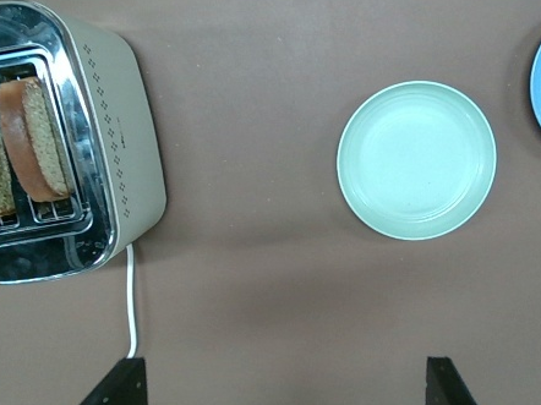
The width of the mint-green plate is 20.0 cm.
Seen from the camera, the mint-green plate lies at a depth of 60.7 cm.
